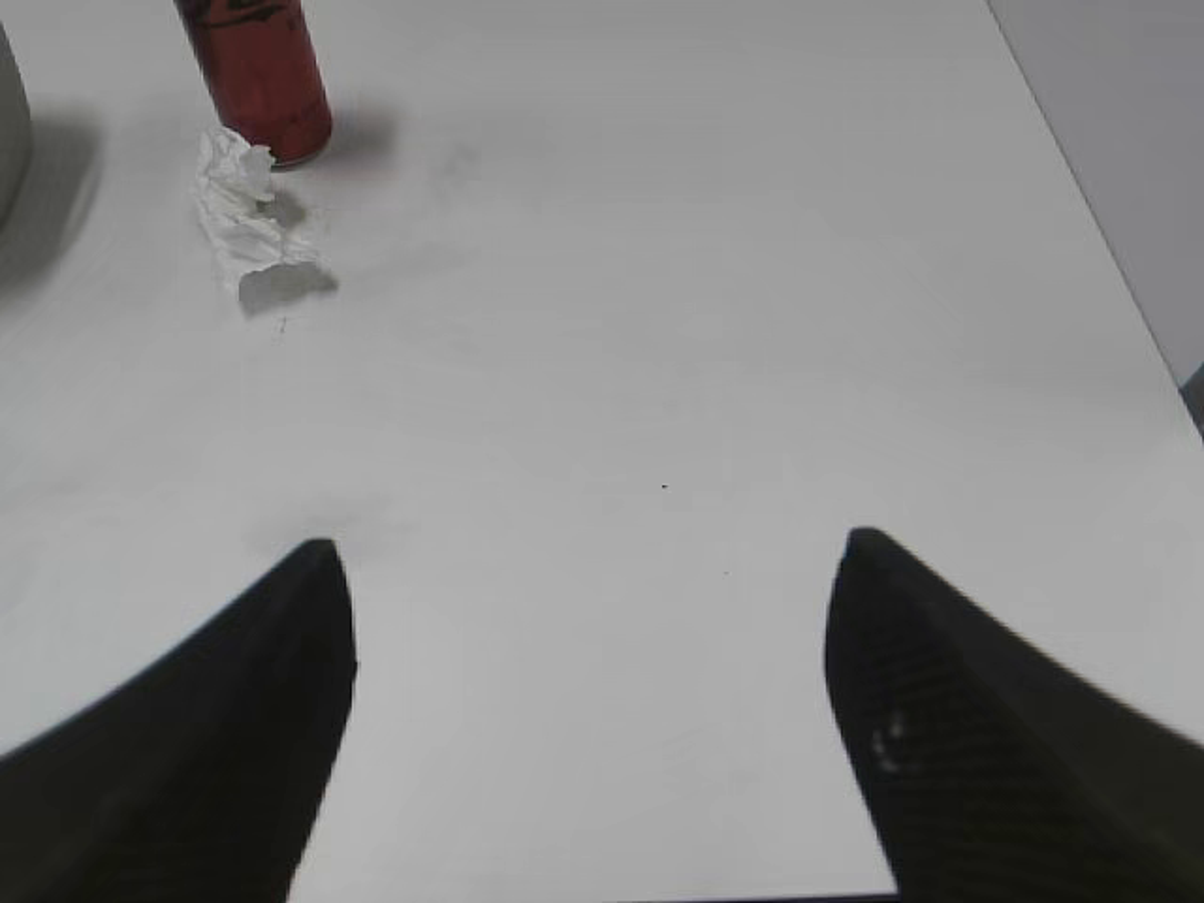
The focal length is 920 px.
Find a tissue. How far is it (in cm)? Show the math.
Position in the image: (232, 189)
Opposite edges: (199, 220), (273, 192)
Span in pixels = sqrt((273 - 199)**2 + (220 - 192)**2) = 79 px
Real span ~ 3.7 cm
Distance = focal length * real span / span in pixels = 920 * 3.7 / 79 = 43.1 cm
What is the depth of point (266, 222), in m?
0.441
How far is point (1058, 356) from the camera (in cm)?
43.0
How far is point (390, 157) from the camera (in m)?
0.502
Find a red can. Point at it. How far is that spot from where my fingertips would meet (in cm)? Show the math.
Where the fingertips would meet: at (597, 610), depth ~ 12.1 cm
Red can: at (253, 46), depth ~ 44.7 cm
Ahead = object depth - fingertip depth = 44.7 - 12.1 = 32.6 cm
Right of the fingertips ~ -16.8 cm
Down from the fingertips ~ -20.4 cm
Distance = sqrt(ahead**2 + right**2 + down**2) = sqrt(32.6**2 + (-16.8)**2 + (-20.4)**2) = 42.0 cm
